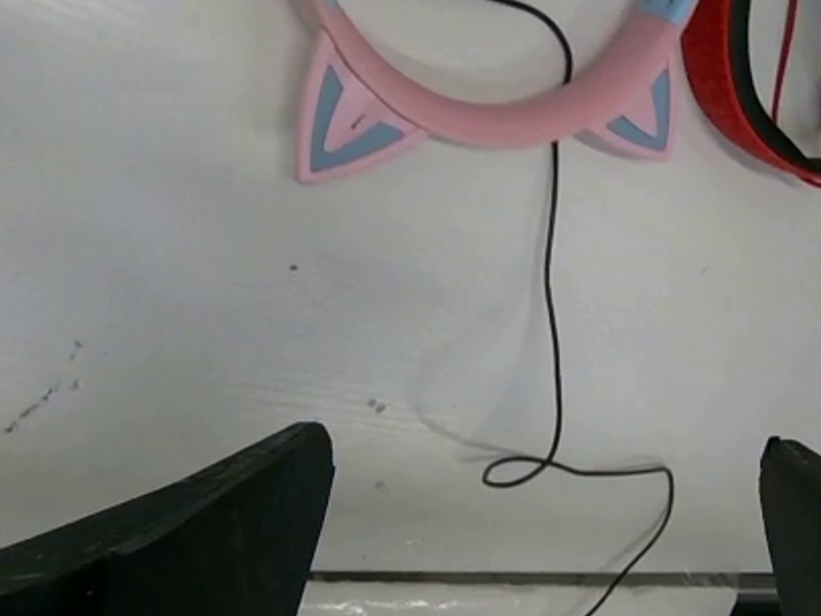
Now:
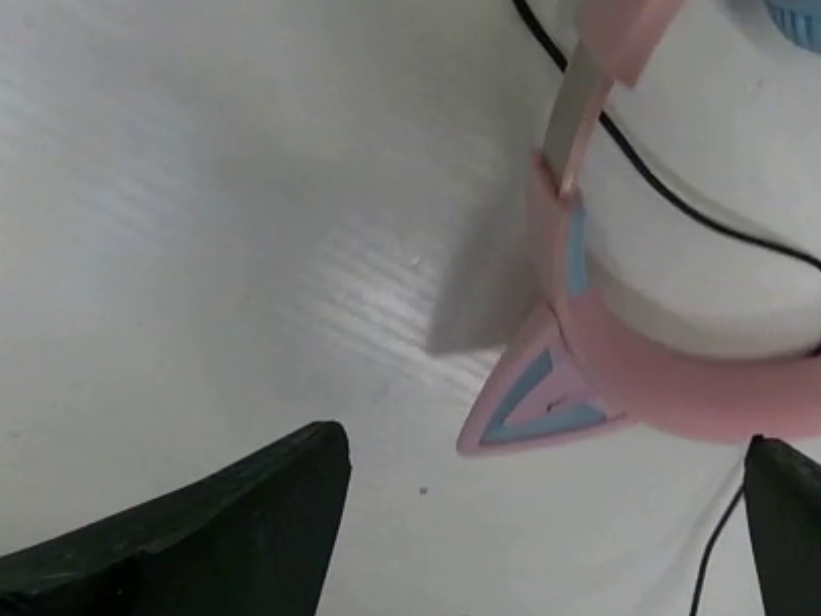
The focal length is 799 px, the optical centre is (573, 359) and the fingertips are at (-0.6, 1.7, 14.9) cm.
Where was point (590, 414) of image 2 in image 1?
[390, 132]
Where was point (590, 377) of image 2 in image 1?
[376, 89]
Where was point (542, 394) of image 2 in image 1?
[344, 115]
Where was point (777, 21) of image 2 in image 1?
out of view
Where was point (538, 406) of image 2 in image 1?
[344, 127]
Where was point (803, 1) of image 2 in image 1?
out of view
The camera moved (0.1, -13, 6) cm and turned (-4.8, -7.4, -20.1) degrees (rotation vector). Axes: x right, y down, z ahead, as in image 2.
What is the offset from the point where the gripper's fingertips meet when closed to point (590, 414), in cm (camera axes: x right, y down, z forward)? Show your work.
Same point in image 1: (390, 132)
Lens distortion: small
Corrected for the turn = (390, 132) rotated by (4.8, 7.4, 20.1) degrees = (592, 30)
Parallax in y = 30 - 414 = -384 px
Pixels from centre = 30 - 359 = -329 px
Depth = (focal length * move down - pixels from centre * move ahead) / parallax = (799 * (-13) - (-329) * 6) / (-384) = (-10387 - (-1974)) / (-384) = -8413 / (-384) = 21.9 cm
Right of the camera = (x - centre x) * depth / focal length = (590 - 573) * 21.9 / 799 = 0.5 cm
Down from the camera = (y - centre y) * depth / focal length = (414 - 359) * 21.9 / 799 = 1.5 cm
Offset = (right, down, depth) - fingertips = (0.5, 1.5, 21.9) - (-0.6, 1.7, 14.9) = (1.1, -0.2, 7.0) cm
Is that point where the fingertips would close? no
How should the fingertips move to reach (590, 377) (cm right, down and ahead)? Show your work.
Same point in image 1: (376, 89)
Lens distortion: small
Corrected for the turn = (376, 89) rotated by (4.8, 7.4, 20.1) degrees = (593, -17)
Parallax in y = -17 - 377 = -394 px
Pixels from centre = -17 - 359 = -376 px
Depth = (focal length * move down - pixels from centre * move ahead) / parallax = (799 * (-13) - (-376) * 6) / (-394) = (-10387 - (-2256)) / (-394) = -8131 / (-394) = 20.6 cm
Right of the camera = (x - centre x) * depth / focal length = (590 - 573) * 20.6 / 799 = 0.4 cm
Down from the camera = (y - centre y) * depth / focal length = (377 - 359) * 20.6 / 799 = 0.5 cm
Offset = (right, down, depth) - fingertips = (0.4, 0.5, 20.6) - (-0.6, 1.7, 14.9) = (1.0, -1.2, 5.7) cm
Is that point where the fingertips would close? no
